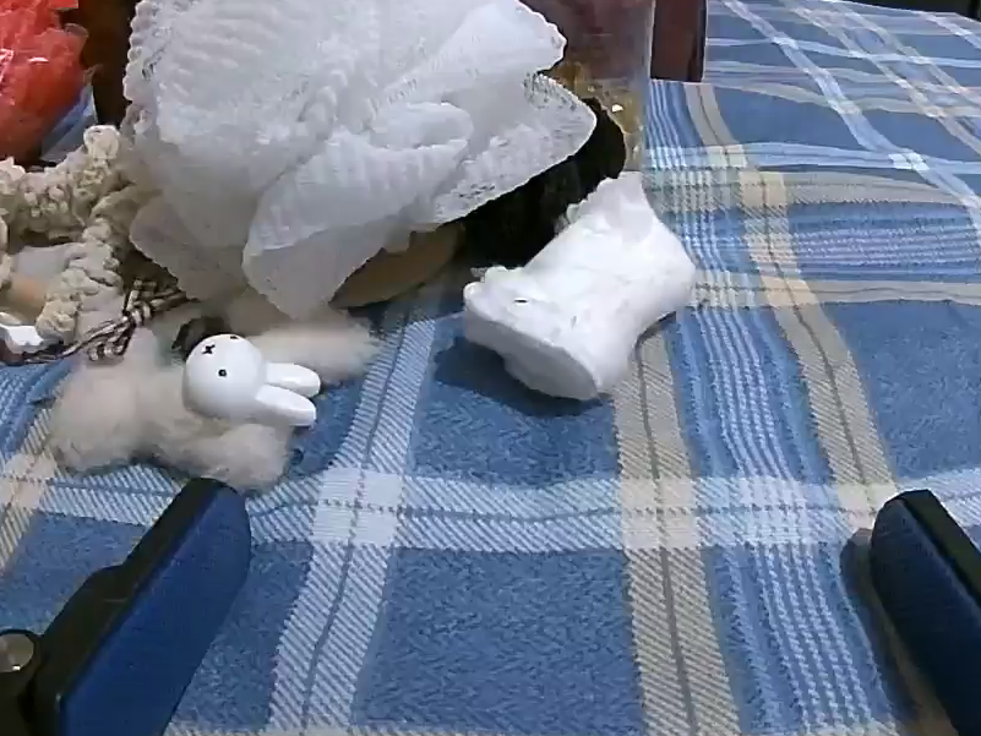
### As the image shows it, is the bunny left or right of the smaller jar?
left

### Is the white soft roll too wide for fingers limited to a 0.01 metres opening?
yep

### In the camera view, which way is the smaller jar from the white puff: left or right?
right

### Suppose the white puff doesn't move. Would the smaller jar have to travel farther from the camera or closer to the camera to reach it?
closer

